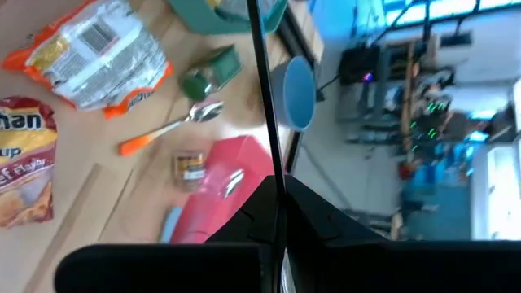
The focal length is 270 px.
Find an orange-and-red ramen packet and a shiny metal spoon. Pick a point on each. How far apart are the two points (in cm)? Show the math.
Orange-and-red ramen packet: pixel (28, 124), depth ~ 20.9 cm
Shiny metal spoon: pixel (203, 112), depth ~ 39.8 cm
Gap across the image ~ 10.6 cm
Depth gap = 39.8 - 20.9 = 18.9 cm
Distance = sqrt(gap across the image**2 + depth gap**2) = sqrt(10.6**2 + 18.9**2) = 21.7 cm
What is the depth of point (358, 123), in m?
3.698
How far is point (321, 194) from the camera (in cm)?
327.9
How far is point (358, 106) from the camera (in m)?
3.618
